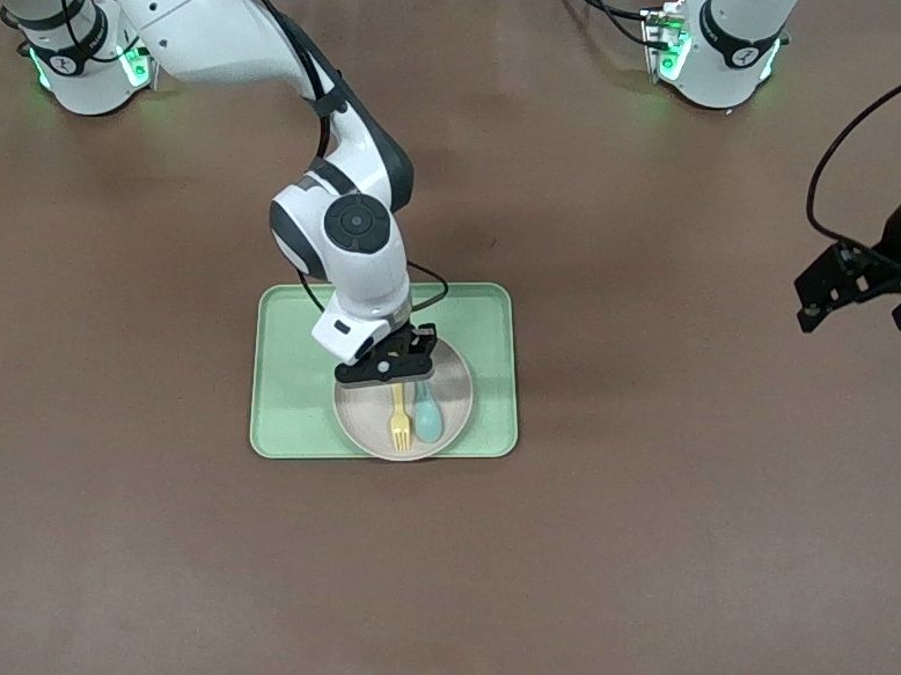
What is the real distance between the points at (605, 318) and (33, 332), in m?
0.869
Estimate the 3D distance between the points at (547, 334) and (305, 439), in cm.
39.2
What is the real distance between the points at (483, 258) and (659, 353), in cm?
30.0
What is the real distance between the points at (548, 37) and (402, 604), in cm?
98.3
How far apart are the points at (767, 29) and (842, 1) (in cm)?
37.4
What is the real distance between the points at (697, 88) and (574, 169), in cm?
24.8
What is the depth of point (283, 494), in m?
1.072
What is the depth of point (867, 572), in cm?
101.8
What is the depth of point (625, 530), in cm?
104.2
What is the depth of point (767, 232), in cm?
120.4
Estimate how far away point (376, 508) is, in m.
1.061
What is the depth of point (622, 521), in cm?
104.7
